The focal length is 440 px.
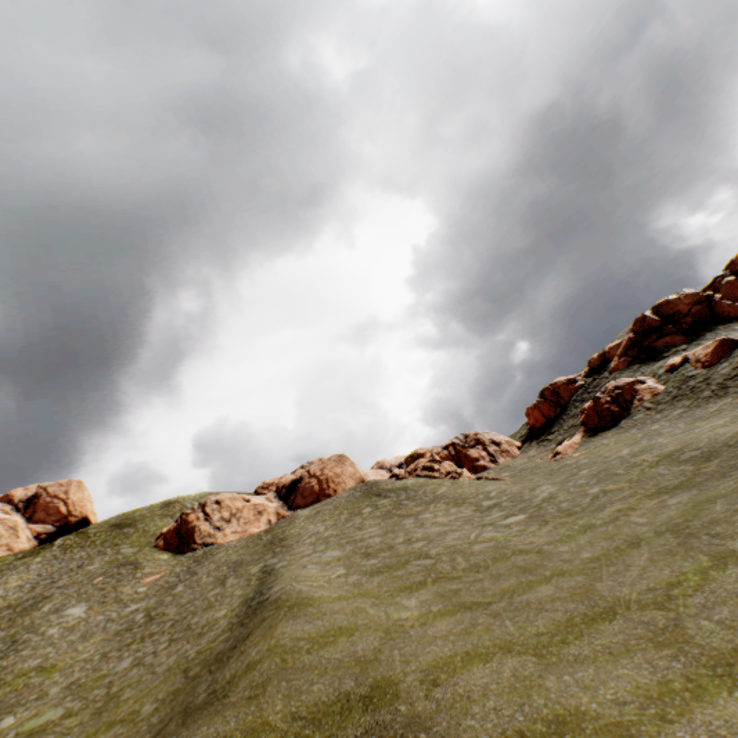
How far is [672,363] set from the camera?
111 feet

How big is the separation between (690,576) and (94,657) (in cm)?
2861

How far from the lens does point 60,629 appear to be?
29315mm

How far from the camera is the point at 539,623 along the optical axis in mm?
10913

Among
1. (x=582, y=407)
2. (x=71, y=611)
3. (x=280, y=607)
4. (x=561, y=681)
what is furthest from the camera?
(x=582, y=407)

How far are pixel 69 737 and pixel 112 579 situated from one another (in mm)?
27285

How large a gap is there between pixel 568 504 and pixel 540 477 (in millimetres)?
9689

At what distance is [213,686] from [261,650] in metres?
1.68

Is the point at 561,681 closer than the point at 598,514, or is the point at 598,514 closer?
the point at 561,681

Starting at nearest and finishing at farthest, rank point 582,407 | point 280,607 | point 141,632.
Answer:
1. point 280,607
2. point 141,632
3. point 582,407

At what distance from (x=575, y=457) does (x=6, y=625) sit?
45408 millimetres

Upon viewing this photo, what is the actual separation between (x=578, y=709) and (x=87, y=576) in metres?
49.2

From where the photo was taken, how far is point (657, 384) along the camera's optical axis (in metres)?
33.9

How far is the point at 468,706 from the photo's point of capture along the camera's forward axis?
8.40 meters

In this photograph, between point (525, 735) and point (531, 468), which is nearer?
point (525, 735)

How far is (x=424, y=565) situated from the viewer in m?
18.4

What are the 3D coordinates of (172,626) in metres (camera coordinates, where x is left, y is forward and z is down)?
(11.01, 24.02, 14.53)

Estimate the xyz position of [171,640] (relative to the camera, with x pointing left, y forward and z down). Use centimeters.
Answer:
(1003, 2169, 1384)

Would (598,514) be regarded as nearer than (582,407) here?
Yes

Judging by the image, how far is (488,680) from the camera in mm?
9044

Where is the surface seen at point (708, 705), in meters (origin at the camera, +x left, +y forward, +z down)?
(-5.25, 6.72, 5.24)

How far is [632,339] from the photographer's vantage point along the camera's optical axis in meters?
42.2

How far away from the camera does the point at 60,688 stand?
2070 cm
